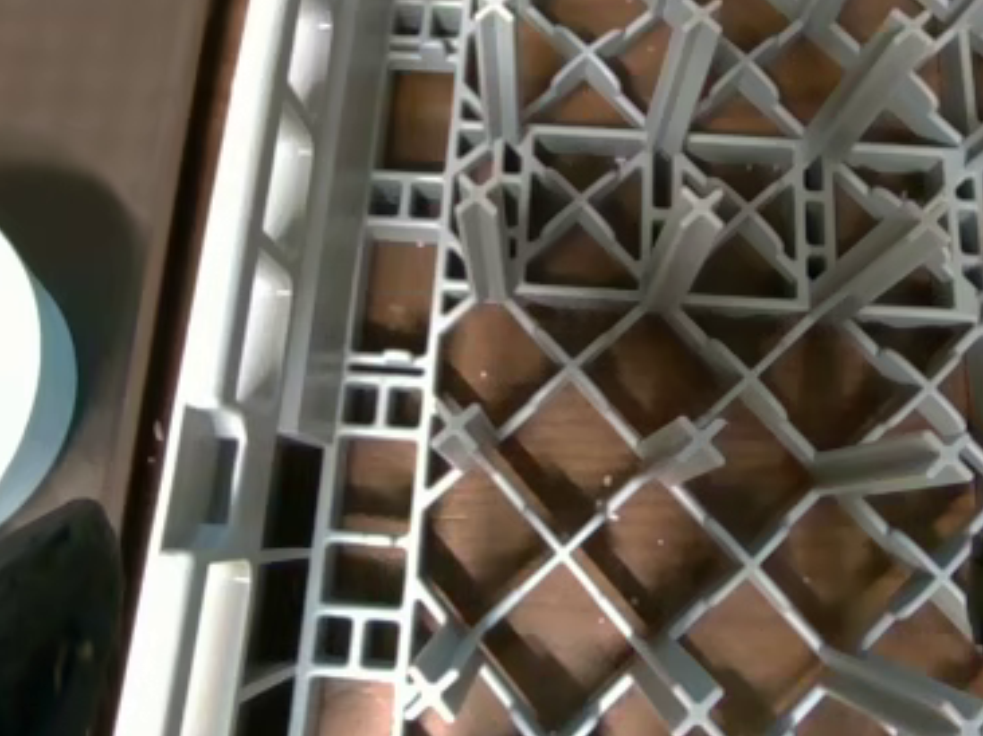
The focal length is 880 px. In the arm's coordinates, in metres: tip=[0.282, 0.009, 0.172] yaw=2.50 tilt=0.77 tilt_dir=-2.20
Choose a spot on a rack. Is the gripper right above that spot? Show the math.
Rack: pixel (756, 208)
Going straight down, the gripper lands at: (540, 567)
Error right in the picture ≈ 0.069 m
Error up in the picture ≈ 0.109 m
Picture right, in the arm's axes = (cos(yaw), sin(yaw)) = (cos(2.50), sin(2.50)) = (-0.801, 0.598)
Picture up, in the arm's axes = (-sin(yaw), cos(yaw)) = (-0.598, -0.801)
Move = error right × picture right + error up × picture up = 0.069 × (-0.801, 0.598) + 0.109 × (-0.598, -0.801) = (-0.120, -0.046) m
Goal = tip + move = (0.282, 0.009) + (-0.120, -0.046) = (0.162, -0.037) m
Distance to move = √((-0.120)² + (-0.046)²) = 0.129 m
Lined up (within 0.02 m)? 0.129 ≥ 0.02, so no
